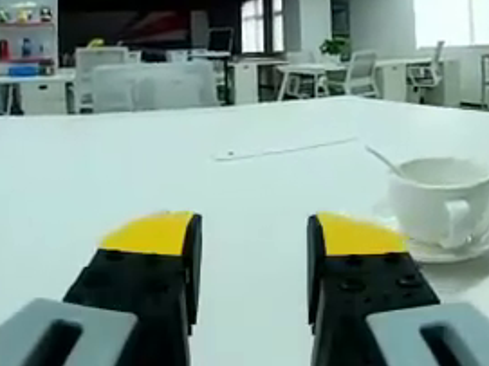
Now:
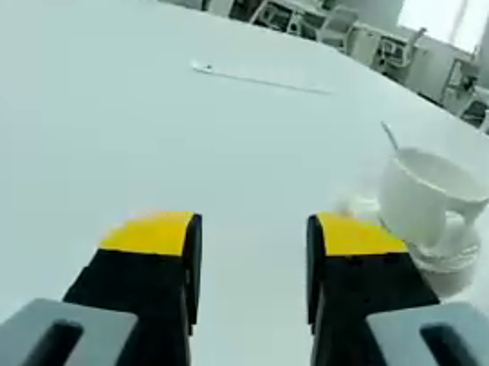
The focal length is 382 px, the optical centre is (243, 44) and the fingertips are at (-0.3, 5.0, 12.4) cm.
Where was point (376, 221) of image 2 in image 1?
[394, 234]
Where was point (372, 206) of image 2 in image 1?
[393, 223]
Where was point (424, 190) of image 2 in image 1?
[424, 192]
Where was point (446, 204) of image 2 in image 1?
[447, 197]
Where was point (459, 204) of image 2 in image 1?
[461, 192]
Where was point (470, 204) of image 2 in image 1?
[473, 188]
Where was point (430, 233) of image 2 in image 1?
[441, 228]
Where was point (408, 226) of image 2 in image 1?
[422, 228]
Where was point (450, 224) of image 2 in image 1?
[454, 214]
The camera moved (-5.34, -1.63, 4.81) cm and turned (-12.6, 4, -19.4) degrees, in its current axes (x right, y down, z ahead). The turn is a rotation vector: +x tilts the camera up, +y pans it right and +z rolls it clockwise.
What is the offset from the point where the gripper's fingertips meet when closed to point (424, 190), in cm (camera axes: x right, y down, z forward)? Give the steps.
Match in image 1: (424, 192)
Lens distortion: too large to triangulate
Depth ≈ 25.6 cm
Right of the camera ≈ 14.1 cm
Down from the camera ≈ 11.3 cm
From the fingertips = (right, down, depth) - fingertips = (14.1, 11.3, 25.6) - (-0.3, 5.0, 12.4) = (14.4, 6.3, 13.2) cm
Between the fingers? no
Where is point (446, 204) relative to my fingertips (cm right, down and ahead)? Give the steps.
Match in image 1: (447, 197)
Lens distortion: too large to triangulate
Depth ≈ 24.2 cm
Right of the camera ≈ 15.5 cm
Down from the camera ≈ 12.2 cm
From the fingertips = (right, down, depth) - fingertips = (15.5, 12.2, 24.2) - (-0.3, 5.0, 12.4) = (15.8, 7.2, 11.8) cm
Between the fingers? no
